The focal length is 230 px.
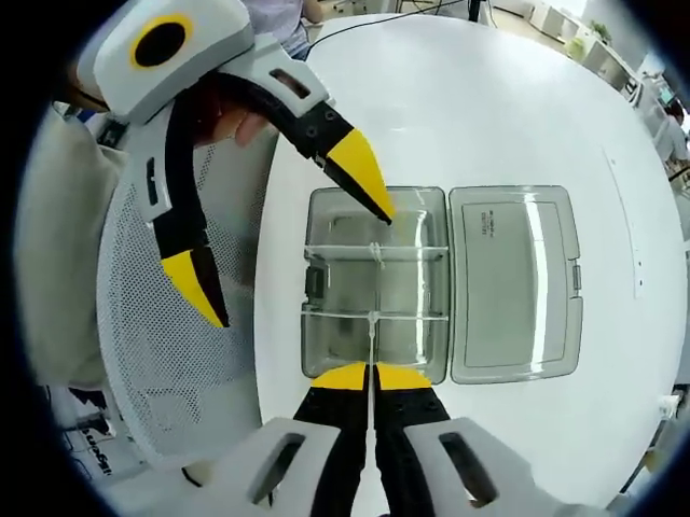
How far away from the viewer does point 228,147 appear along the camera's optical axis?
0.225 meters

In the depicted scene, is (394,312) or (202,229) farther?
(394,312)

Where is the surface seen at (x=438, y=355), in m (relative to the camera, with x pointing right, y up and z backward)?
(0.061, -0.077, -0.169)

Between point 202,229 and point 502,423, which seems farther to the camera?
point 502,423

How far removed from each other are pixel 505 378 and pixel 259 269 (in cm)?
26.6

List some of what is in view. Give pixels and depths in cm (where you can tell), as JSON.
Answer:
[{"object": "thin clear divider", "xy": [372, 336]}, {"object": "white mesh chair", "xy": [162, 323]}, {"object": "clear plastic compartment box", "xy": [415, 282]}, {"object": "round white table", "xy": [485, 108], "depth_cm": 23.8}]

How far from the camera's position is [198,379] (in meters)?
0.177

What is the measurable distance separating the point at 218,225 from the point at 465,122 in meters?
0.336

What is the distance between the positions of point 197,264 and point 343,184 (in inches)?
3.34

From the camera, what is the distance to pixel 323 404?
0.069 metres

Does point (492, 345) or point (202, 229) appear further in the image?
point (492, 345)

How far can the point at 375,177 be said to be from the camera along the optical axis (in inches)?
4.00

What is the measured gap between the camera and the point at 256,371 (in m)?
0.220

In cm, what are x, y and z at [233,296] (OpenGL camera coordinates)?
(-15.1, -3.9, -22.9)

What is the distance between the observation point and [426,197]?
187mm

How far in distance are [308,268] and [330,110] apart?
12.8 centimetres

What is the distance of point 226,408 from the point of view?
0.631 ft

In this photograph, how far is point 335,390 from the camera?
3.08 inches
